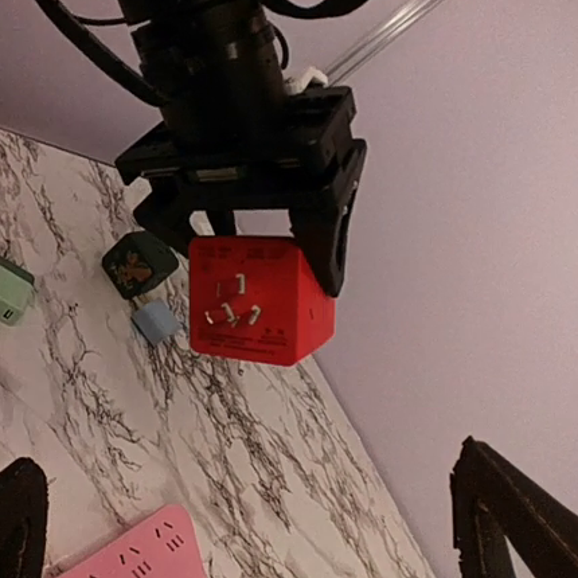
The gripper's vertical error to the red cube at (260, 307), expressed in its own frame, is 1.1 inches down.
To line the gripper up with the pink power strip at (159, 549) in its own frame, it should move 2.3 inches to the left and 9.2 inches down.
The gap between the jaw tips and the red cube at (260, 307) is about 4.8 inches.
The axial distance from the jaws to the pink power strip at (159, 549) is 4.1 inches.
